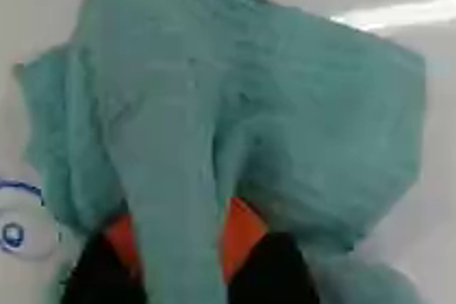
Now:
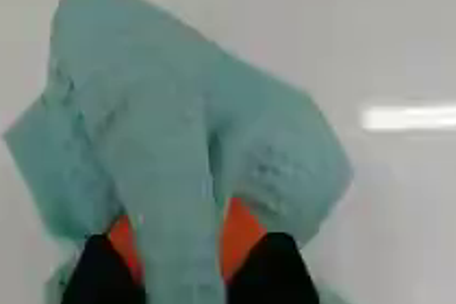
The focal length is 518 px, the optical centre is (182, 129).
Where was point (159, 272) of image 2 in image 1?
moved
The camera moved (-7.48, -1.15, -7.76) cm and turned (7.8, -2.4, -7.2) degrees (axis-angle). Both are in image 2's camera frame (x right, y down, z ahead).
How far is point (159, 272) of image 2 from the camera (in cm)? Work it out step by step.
In image 1: it moved, so can't triangulate
Depth ≈ 12.1 cm
